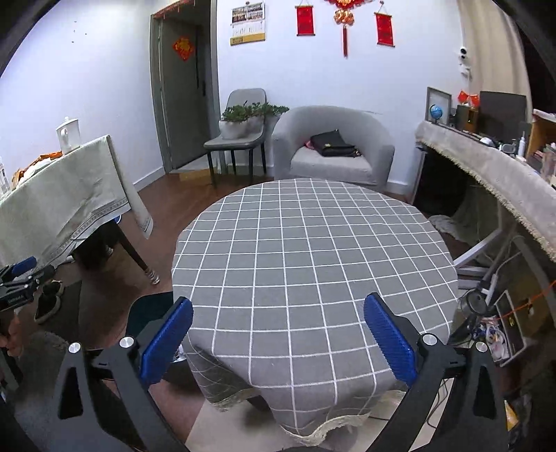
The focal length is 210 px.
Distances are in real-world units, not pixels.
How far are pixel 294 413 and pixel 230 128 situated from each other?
63.29 inches

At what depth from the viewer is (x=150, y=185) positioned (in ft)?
6.62

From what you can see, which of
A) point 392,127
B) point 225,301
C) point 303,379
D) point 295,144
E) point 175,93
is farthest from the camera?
point 175,93

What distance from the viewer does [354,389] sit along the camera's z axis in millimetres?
155

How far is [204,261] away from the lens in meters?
0.31

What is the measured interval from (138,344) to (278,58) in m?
1.91

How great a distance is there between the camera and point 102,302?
2.613ft

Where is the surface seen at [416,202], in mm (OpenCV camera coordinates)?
(1088, -251, 1409)

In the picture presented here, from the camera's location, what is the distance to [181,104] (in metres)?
2.11

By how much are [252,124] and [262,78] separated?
18.03 inches

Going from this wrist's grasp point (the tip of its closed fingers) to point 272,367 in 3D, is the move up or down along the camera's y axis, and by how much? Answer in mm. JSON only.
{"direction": "down", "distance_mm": 94}

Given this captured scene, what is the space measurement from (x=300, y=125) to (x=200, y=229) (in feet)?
4.13

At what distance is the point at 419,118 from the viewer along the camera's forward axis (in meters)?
1.25

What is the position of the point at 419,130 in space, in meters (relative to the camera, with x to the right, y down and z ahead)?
(1.135, -0.830, 1.277)

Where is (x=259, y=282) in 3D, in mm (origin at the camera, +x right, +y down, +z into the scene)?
(-24, 63, 274)

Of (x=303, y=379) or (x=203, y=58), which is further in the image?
(x=203, y=58)

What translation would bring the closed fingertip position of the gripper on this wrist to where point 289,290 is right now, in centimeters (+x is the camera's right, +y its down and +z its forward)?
(1.4, 3.4, 13.4)

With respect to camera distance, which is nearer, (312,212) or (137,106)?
(312,212)

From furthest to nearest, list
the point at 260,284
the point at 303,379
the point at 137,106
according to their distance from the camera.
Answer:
the point at 137,106 > the point at 260,284 > the point at 303,379

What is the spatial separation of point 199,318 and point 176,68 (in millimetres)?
2830

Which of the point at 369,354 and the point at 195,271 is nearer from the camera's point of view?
the point at 369,354

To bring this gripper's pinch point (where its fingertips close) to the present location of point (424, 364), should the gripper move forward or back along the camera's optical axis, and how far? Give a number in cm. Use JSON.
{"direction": "back", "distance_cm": 8.0}

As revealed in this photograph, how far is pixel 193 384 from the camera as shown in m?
0.56

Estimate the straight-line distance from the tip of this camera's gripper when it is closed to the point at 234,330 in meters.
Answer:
0.12

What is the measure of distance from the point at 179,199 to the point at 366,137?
1525 millimetres

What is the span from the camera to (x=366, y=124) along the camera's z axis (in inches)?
49.31

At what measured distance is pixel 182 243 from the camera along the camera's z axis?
0.34 m
